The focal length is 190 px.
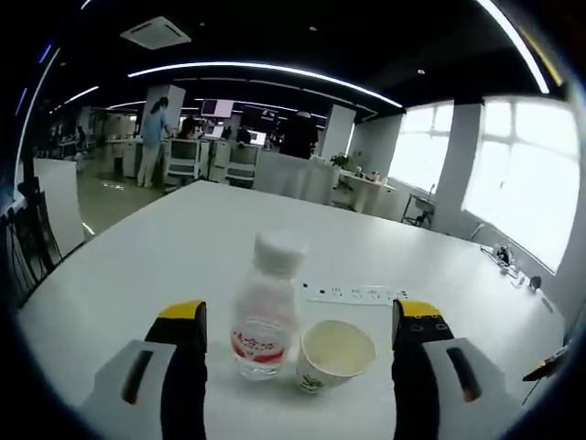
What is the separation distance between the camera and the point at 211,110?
2724mm

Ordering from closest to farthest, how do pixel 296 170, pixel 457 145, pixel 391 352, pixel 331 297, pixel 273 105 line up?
pixel 391 352 < pixel 331 297 < pixel 296 170 < pixel 457 145 < pixel 273 105

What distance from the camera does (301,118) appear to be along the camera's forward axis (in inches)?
91.84

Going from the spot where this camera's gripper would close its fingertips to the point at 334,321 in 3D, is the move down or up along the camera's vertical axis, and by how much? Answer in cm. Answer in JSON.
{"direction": "down", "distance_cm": 5.4}

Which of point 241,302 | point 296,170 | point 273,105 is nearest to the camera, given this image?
point 241,302

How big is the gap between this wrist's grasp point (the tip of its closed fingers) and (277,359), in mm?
69

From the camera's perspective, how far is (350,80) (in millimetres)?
3264

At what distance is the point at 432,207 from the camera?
2.320 meters

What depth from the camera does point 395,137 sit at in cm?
385.3

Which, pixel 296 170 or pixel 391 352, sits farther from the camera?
pixel 296 170

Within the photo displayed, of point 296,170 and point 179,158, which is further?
point 179,158

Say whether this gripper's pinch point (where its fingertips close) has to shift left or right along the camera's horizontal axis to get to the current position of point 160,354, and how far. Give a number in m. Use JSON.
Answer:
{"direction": "left", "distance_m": 0.053}

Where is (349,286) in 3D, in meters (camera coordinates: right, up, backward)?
(0.099, -0.137, -0.363)

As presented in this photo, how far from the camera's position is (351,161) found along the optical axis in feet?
11.481

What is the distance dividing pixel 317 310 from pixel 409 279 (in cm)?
29.5

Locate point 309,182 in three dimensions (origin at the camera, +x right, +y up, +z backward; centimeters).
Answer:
(5.0, 19.5, -106.2)

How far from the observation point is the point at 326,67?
3103mm

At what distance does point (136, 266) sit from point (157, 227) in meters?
0.156

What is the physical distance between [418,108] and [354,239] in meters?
4.115

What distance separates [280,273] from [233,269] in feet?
0.845

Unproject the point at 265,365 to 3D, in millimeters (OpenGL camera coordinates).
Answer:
(-31, -129, -131)

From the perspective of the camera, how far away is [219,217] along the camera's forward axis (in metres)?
0.518

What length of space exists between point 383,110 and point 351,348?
5699 millimetres

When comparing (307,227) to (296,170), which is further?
(296,170)

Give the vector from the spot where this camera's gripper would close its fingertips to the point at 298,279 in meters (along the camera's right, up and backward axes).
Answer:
(0.001, -0.066, -0.231)

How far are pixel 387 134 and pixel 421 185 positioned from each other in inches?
78.55

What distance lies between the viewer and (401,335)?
6.5 centimetres
